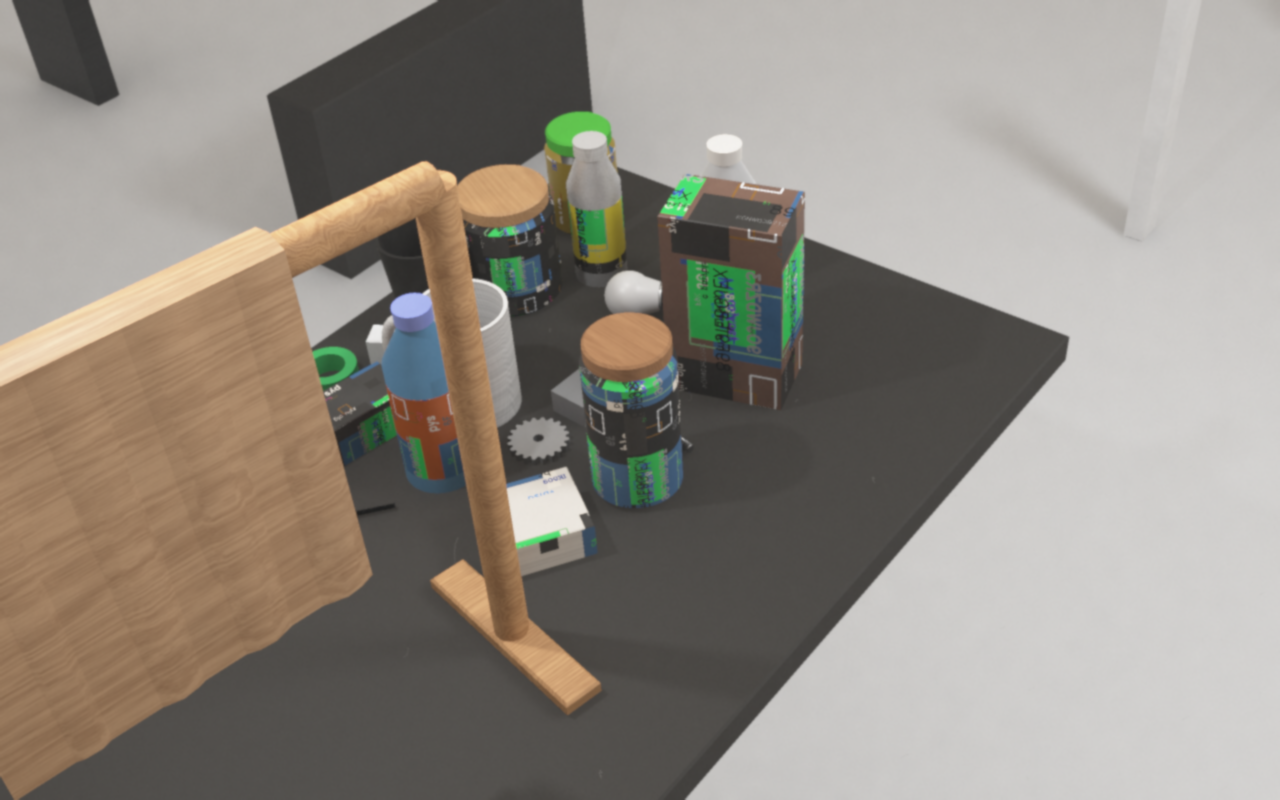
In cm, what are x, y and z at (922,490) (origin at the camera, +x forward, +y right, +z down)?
(113.3, 21.8, 7.0)

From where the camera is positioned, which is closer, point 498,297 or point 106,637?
point 106,637

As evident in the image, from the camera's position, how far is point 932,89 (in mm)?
3024

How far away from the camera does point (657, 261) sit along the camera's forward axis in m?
1.384

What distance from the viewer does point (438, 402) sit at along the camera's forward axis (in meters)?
1.103

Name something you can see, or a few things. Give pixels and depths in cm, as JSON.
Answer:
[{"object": "jar", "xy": [632, 409], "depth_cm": 106.2}, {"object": "bottle", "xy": [595, 212], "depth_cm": 130.4}]

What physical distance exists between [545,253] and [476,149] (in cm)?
152.0

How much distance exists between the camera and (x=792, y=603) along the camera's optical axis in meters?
1.054

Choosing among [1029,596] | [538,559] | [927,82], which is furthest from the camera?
[927,82]

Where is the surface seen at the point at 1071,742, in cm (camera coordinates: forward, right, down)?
(180.0, 53.0, 42.1)

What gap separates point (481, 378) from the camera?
0.876 m

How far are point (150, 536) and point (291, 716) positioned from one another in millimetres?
287

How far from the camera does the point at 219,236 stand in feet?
9.070

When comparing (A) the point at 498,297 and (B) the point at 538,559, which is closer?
(B) the point at 538,559

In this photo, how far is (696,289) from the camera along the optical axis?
116.1 cm

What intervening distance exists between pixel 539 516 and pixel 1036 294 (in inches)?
63.00

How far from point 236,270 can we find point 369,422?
18.70 inches

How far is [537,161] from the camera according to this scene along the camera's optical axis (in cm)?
290.1
